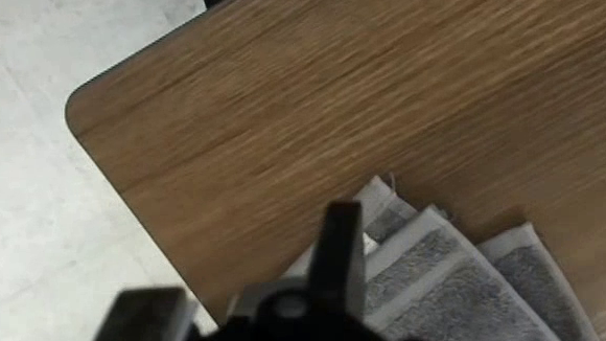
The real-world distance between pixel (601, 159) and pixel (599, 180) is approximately 11 mm.
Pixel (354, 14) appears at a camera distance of 351 mm.
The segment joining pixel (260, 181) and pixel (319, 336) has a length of 269 mm.
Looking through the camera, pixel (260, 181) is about 376 mm away.
